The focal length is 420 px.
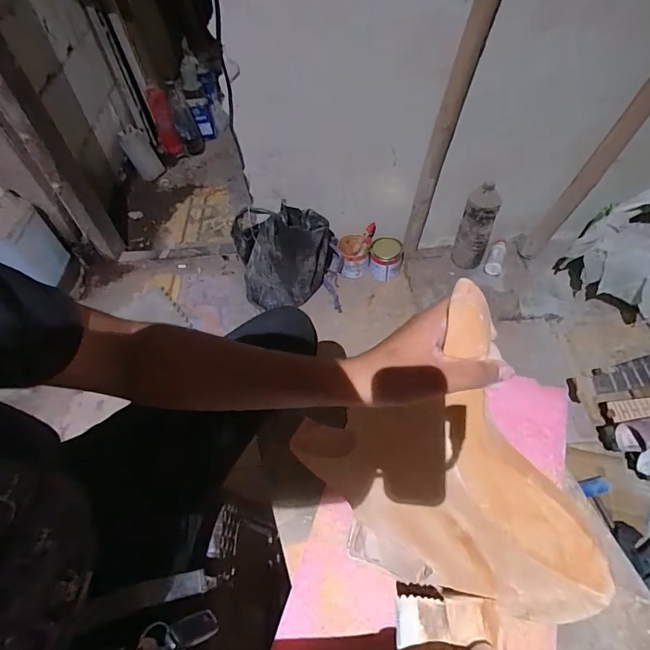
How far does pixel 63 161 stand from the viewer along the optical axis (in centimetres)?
121.2

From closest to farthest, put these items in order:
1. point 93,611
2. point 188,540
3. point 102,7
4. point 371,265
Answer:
point 93,611
point 188,540
point 371,265
point 102,7

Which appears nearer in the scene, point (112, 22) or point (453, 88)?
point (453, 88)

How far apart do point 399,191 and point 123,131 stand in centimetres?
115.7

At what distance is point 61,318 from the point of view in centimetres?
32.8

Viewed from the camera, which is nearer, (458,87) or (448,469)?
(448,469)

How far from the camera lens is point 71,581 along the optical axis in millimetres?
357

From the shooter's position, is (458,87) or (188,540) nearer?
(188,540)

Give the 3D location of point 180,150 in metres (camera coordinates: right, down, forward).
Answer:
(-0.656, -0.792, 1.904)

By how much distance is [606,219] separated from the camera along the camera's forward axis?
115.0cm

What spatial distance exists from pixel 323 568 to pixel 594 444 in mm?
818

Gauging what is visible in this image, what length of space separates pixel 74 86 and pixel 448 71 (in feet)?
3.99

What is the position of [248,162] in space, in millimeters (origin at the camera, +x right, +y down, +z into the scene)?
(-221, -472, 1220)

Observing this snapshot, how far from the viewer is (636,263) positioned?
106.1cm

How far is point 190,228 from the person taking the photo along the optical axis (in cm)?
163.8

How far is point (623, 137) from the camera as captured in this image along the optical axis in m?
1.16

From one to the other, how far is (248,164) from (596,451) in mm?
1204

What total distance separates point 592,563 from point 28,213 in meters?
1.51

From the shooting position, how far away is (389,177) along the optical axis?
124.6cm

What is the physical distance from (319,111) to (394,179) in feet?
0.98

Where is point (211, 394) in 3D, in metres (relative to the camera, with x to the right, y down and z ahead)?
(-0.106, 0.065, 0.391)

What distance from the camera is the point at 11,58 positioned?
98.3cm

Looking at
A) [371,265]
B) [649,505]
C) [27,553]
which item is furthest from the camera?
[371,265]
